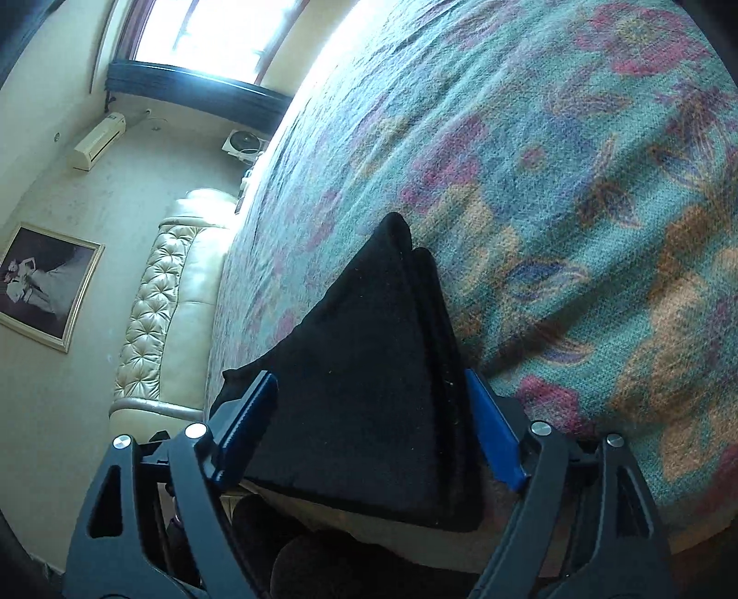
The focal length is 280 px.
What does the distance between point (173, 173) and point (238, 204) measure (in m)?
1.161

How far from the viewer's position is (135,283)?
150.6cm

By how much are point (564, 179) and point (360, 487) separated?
18.6 centimetres

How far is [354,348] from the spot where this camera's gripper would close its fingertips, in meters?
0.052

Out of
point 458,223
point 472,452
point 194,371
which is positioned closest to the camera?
point 472,452

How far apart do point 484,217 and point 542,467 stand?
11.7 centimetres

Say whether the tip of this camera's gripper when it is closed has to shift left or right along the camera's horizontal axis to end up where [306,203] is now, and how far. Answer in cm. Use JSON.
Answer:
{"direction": "left", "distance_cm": 9.2}

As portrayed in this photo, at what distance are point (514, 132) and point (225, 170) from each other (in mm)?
2999

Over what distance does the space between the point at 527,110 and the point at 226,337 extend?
0.942 meters

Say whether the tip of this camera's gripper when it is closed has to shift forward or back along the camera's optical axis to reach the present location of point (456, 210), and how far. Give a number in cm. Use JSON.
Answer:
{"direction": "forward", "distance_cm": 2.2}

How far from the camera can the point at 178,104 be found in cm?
205.4

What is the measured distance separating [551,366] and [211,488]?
120mm

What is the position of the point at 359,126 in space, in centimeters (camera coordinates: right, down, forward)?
(-1.4, -20.5, 29.3)

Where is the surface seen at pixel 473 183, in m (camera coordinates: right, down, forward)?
(0.057, -0.065, 0.143)

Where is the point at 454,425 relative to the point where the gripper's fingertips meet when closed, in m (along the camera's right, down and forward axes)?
(0.034, 0.017, -0.020)

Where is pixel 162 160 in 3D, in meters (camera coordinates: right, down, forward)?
(-2.089, -1.403, 2.037)

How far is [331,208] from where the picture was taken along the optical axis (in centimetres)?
29.4

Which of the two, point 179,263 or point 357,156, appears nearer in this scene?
point 357,156

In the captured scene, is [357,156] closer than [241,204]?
Yes

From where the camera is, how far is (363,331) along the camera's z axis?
17.5 centimetres

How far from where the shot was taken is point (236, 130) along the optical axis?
2.413m

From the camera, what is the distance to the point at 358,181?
0.850 ft

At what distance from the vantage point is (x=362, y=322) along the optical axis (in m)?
0.177

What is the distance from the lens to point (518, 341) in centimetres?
10.8

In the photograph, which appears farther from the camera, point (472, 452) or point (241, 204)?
point (241, 204)

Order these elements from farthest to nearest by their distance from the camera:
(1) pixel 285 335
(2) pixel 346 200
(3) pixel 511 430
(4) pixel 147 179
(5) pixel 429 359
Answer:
(4) pixel 147 179
(1) pixel 285 335
(2) pixel 346 200
(5) pixel 429 359
(3) pixel 511 430

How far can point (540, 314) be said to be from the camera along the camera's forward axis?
101mm
